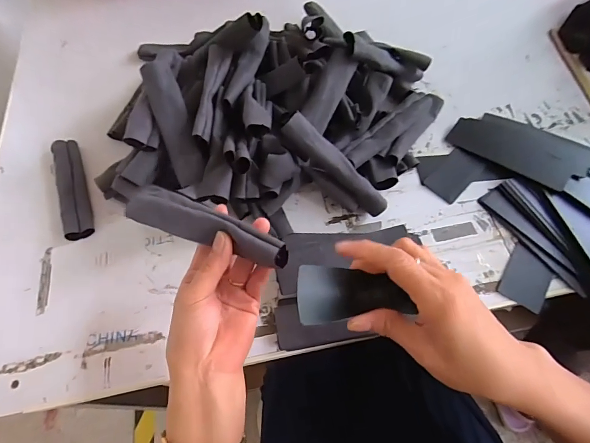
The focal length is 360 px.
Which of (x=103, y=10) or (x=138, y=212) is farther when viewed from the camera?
(x=103, y=10)

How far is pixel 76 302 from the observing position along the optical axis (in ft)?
1.334

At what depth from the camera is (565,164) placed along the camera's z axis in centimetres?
45.2

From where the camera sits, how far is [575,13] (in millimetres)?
552

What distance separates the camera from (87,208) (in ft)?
1.495

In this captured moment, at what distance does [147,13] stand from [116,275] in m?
0.502

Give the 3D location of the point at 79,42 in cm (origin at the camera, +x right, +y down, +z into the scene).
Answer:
(-35.7, -29.7, 60.2)

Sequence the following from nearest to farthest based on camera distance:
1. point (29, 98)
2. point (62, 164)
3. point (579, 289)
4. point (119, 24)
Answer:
point (579, 289) < point (62, 164) < point (29, 98) < point (119, 24)

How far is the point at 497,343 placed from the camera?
0.246m

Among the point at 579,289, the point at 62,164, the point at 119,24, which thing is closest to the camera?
the point at 579,289

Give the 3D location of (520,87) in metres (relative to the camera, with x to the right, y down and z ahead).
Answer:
(0.333, -0.198, 0.535)

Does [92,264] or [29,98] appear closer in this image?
[92,264]

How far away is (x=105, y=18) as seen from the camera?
641 millimetres

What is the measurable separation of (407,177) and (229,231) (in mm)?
270

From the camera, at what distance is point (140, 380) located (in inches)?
14.71

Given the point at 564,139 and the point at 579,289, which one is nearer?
the point at 579,289

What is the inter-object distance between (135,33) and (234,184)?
42.1cm

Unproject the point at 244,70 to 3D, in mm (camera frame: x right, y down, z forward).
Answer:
(-62, -182, 439)

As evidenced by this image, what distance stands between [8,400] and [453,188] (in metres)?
0.538

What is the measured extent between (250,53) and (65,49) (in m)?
0.350

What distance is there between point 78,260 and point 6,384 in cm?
13.9

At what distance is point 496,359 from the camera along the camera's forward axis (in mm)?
240

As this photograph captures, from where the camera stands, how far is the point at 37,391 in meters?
0.365
